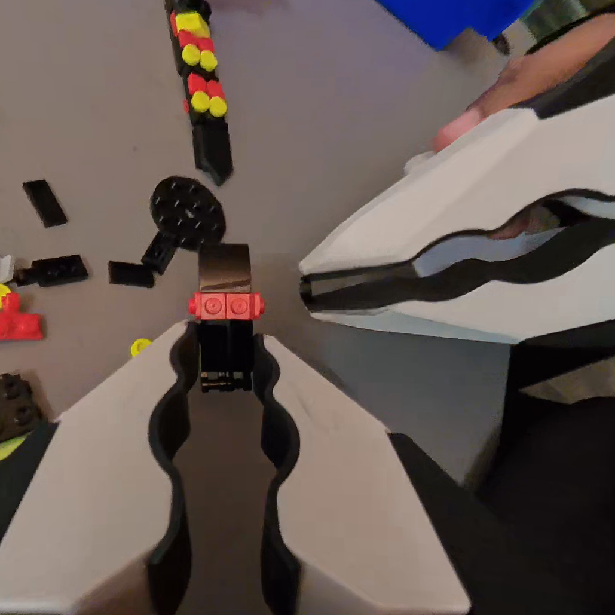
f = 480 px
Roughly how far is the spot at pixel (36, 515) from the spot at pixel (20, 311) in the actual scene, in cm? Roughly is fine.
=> 9 centimetres
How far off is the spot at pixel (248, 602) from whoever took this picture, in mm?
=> That's 148 millimetres.
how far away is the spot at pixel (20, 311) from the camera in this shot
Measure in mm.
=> Maybe 141 millimetres.
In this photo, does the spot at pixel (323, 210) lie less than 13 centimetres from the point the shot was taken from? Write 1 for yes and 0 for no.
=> 0
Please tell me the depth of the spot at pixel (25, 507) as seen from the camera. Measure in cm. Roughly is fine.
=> Roughly 7 centimetres from the viewpoint.
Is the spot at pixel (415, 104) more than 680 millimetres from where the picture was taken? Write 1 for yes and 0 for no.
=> 0
